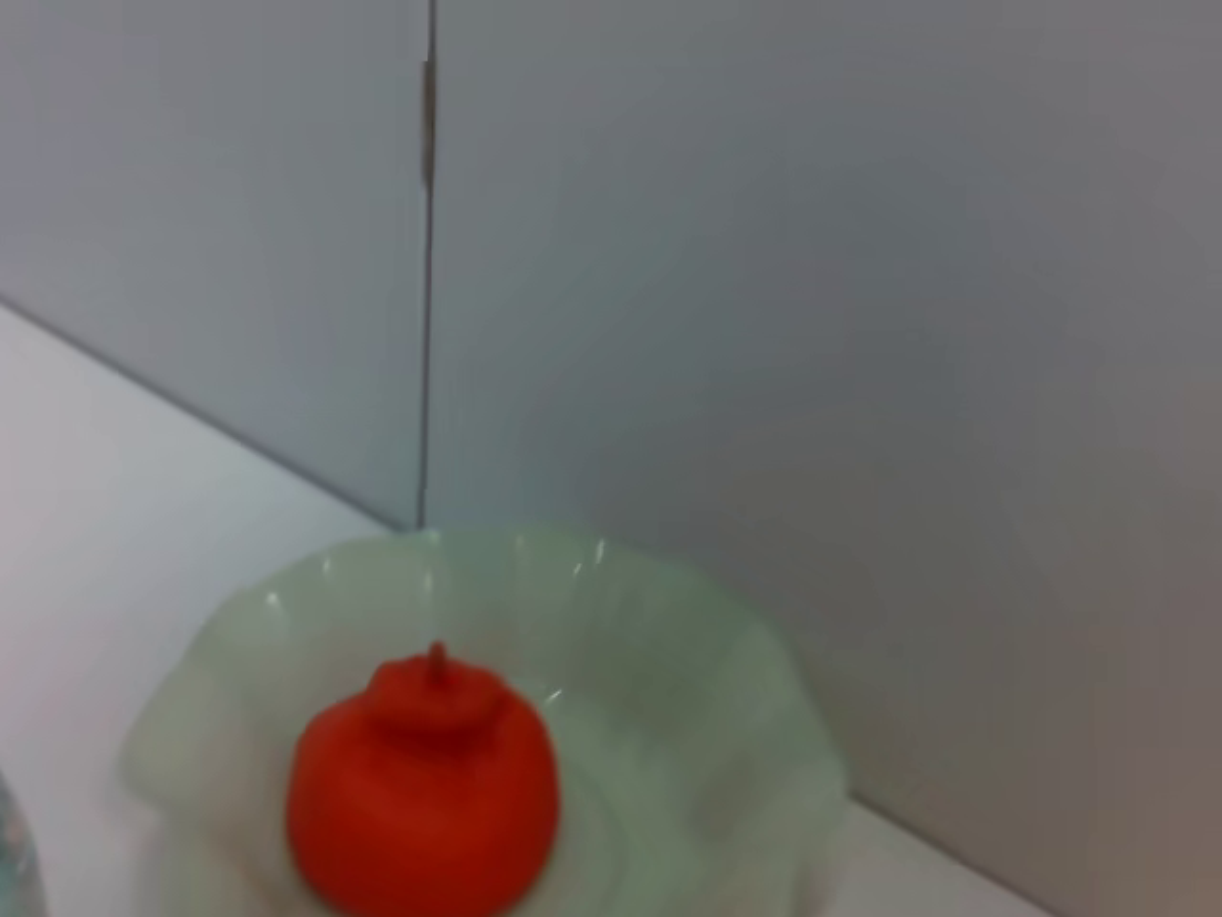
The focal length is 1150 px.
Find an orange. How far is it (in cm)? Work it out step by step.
Location: (424, 793)
Endpoints: (291, 779), (558, 779)
Apparent span = 558 − 291 = 267 px
Real span ≈ 8.4 cm
Distance = focal length × real span ÷ apparent span = 1150 × 8.4 ÷ 267 = 36.2 cm
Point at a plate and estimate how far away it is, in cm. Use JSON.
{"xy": [764, 686], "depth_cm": 39.7}
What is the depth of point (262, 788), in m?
0.37
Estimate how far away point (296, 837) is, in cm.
36.0
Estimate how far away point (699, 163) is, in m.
0.37
